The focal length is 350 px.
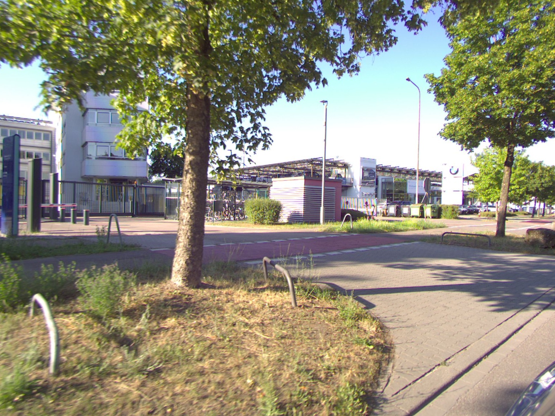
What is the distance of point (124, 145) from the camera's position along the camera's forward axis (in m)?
6.19

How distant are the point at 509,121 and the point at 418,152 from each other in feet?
80.5

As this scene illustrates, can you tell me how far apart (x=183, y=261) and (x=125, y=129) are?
2787 mm

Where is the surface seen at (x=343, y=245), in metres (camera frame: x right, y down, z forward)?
(1.99, 1.10, 10.94)

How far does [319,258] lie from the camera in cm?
860

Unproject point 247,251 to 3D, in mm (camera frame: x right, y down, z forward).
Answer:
(-754, 1052, 8834)

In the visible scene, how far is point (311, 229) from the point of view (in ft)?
52.9

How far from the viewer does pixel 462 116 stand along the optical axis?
47.6 feet

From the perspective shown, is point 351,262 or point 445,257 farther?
point 445,257

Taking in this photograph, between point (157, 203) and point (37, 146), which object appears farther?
point (37, 146)

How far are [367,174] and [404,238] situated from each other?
2024 inches

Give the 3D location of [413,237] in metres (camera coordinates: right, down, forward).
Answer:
(5.24, 1.11, 13.95)

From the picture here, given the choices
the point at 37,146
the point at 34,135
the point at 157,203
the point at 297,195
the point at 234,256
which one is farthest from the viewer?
the point at 34,135

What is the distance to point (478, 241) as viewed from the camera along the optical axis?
1332 centimetres

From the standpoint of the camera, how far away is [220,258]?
24.2ft

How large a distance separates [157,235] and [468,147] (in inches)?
533

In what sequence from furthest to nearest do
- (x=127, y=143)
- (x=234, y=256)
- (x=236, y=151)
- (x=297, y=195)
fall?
(x=297, y=195)
(x=234, y=256)
(x=127, y=143)
(x=236, y=151)

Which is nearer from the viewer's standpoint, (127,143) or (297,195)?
(127,143)

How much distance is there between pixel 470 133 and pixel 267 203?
10.9 meters

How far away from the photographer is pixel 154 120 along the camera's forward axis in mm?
5219

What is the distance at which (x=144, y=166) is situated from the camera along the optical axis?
39.0 metres

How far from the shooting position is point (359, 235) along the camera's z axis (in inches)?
551

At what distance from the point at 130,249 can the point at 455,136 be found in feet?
47.5
